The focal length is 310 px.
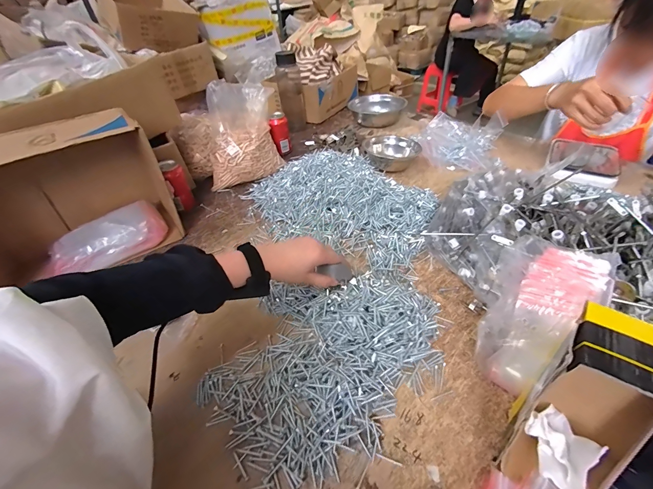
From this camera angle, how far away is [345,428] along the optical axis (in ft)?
1.211

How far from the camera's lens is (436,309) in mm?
494

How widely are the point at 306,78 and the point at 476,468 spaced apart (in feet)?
4.052

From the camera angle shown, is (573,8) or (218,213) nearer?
(218,213)

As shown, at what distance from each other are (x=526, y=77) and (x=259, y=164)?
0.839 meters

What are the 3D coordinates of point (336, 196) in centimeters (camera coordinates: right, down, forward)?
(2.2, -10.6, 67.4)

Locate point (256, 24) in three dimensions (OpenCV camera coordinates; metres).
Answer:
(-0.306, -0.962, 1.340)

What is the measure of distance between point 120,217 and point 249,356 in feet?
1.347

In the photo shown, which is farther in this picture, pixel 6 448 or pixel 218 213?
pixel 218 213

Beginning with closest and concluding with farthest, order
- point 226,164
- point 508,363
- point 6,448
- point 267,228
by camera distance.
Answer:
1. point 6,448
2. point 508,363
3. point 267,228
4. point 226,164

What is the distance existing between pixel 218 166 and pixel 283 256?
0.477 meters

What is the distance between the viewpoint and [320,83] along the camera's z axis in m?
1.131

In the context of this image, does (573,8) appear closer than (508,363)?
No

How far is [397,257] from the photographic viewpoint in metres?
0.574

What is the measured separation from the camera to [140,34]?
1.035 m

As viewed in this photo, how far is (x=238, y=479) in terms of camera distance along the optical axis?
1.128ft

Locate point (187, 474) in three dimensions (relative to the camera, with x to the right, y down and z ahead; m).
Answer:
(-0.158, 0.262, 0.348)

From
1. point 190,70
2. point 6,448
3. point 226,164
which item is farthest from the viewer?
point 190,70

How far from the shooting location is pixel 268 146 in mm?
840

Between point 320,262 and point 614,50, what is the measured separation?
89.9 centimetres

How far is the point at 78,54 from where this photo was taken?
2.069 feet

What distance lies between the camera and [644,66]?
2.486ft

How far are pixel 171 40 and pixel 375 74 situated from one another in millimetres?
1864
